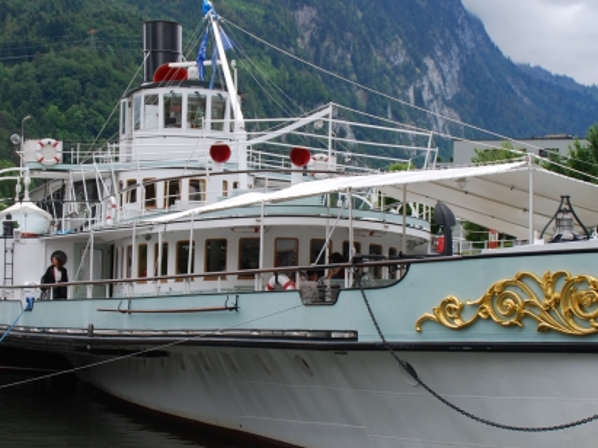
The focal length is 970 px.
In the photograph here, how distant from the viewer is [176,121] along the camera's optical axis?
71.6 feet

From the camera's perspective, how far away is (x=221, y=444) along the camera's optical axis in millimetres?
14392

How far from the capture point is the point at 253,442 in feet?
45.4

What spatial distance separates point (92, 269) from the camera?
1921cm

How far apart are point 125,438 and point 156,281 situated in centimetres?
254

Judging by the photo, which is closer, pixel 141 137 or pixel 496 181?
pixel 496 181

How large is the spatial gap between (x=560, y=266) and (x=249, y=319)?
4698 millimetres

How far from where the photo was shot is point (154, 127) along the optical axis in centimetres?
2178

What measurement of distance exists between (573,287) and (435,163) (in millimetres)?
6123

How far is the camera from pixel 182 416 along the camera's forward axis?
50.8 feet

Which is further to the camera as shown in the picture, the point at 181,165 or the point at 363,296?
the point at 181,165

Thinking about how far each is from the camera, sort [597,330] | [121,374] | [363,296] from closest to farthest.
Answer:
[597,330], [363,296], [121,374]

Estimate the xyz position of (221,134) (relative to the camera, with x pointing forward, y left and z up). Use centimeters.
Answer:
(1727, 136, 158)

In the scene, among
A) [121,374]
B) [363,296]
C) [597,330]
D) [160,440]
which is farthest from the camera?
[121,374]

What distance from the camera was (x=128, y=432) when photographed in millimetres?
15724

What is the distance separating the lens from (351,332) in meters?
11.3

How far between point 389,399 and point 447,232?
2.06m

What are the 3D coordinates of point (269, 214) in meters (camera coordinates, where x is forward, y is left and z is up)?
(14.83, 0.44, 0.14)

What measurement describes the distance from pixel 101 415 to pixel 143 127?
7018 millimetres

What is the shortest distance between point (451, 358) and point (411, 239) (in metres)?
5.87

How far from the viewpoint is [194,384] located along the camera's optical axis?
585 inches

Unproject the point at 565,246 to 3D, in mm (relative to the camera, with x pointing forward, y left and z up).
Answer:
(9621, -2628, -224)

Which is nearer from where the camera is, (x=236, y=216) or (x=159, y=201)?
(x=236, y=216)
